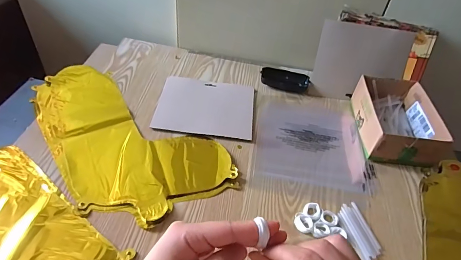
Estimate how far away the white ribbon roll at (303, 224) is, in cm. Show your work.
Endpoints: (301, 212), (301, 232)
True size ≈ 3.0 cm
Size in pixels = 232 - 212 = 20 px
Focal length ≈ 310 px
Distance from the camera = focal length × true size / size in pixels = 310 × 3.0 / 20 = 46.5 cm
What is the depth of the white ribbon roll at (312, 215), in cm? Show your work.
Endpoints: (302, 211), (321, 211)
True size ≈ 3.0 cm
Size in pixels = 321 - 302 = 19 px
Distance from the camera = focal length × true size / size in pixels = 310 × 3.0 / 19 = 48.9 cm
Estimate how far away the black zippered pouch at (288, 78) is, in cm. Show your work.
Endpoints: (260, 71), (310, 82)
True size ≈ 11.6 cm
Size in pixels = √((310 - 260)² + (82 - 71)²) = 51 px
Distance from the camera = focal length × true size / size in pixels = 310 × 11.6 / 51 = 70.5 cm
